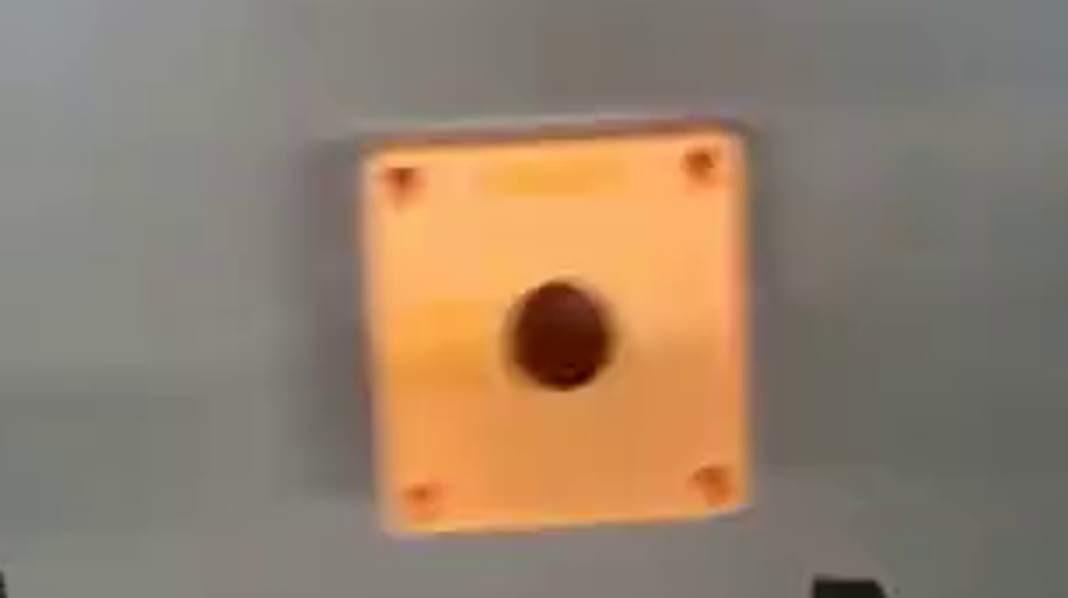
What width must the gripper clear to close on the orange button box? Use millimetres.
73

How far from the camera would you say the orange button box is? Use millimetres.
265

